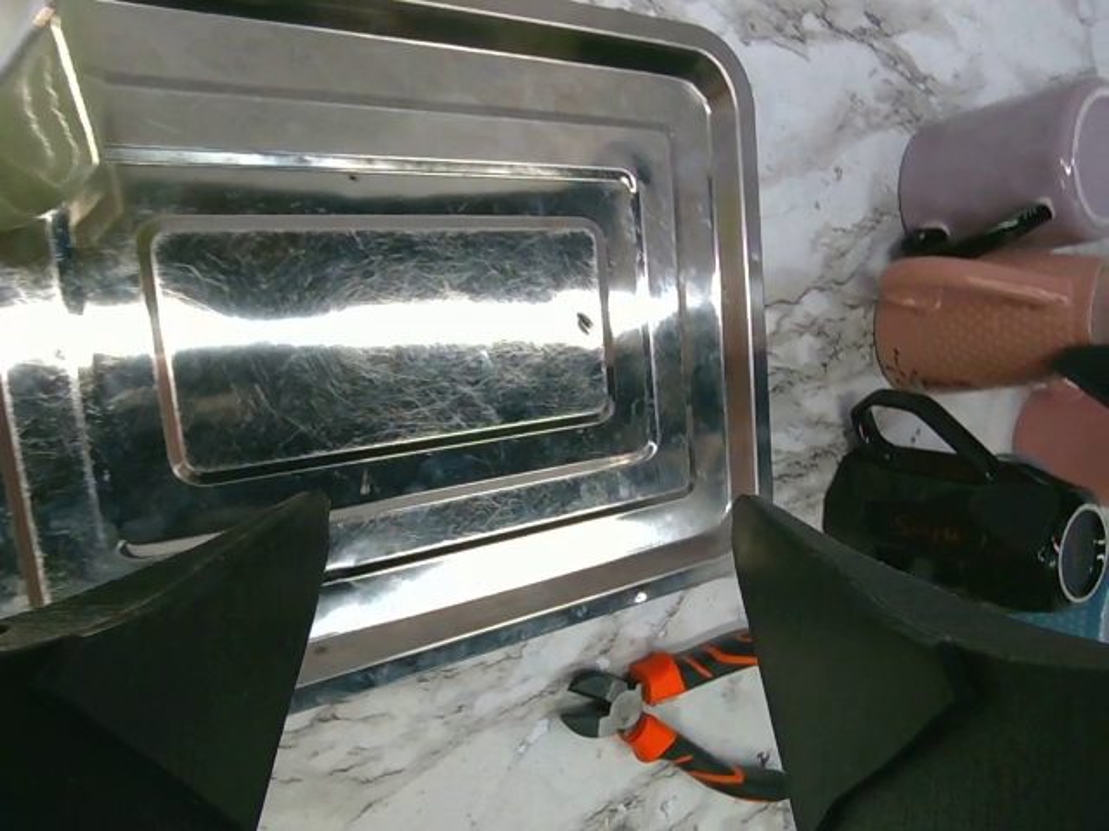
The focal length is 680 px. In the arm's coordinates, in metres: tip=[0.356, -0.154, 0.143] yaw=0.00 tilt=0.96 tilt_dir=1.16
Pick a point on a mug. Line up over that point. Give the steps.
Mug: at (1011, 168)
Going straight down, the gripper lands at: (376, 465)
Offset right in the picture ≈ 0.311 m
Offset up in the picture ≈ 0.147 m
Picture right, in the arm's axes = (cos(yaw), sin(yaw)) = (cos(0.00), sin(0.00)) = (1.000, 0.000)
Picture up, in the arm's axes = (-sin(yaw), cos(yaw)) = (0.000, 1.000)
Move = offset right × picture right + offset up × picture up = 0.311 × (1.000, 0.000) + 0.147 × (0.000, 1.000) = (0.311, 0.147) m
Goal = tip + move = (0.356, -0.154) + (0.311, 0.147) = (0.667, -0.007) m
Length of the move = √(0.311² + 0.147²) = 0.344 m
Already lined up (within 0.02 m)? 0.344 ≥ 0.02, so no
